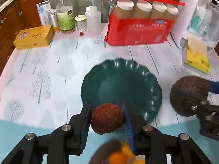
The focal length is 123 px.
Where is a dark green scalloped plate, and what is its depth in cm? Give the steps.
Location: (117, 83)
Opposite edges: (84, 75), (162, 98)
Size in pixels = sqrt((162 - 84)**2 + (98 - 75)**2) = 81 px
Real size ~ 24.6 cm
Depth = focal length * real size / size in pixels = 123 * 24.6 / 81 = 37.4 cm
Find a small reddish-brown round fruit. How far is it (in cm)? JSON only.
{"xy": [107, 117], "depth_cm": 10.2}
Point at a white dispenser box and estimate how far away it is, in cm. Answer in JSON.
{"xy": [203, 19], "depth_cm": 40.9}
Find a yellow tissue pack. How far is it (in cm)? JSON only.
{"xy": [196, 59], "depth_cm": 39.9}
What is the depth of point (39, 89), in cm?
36.7
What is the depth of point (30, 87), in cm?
36.8
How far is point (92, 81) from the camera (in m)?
0.375
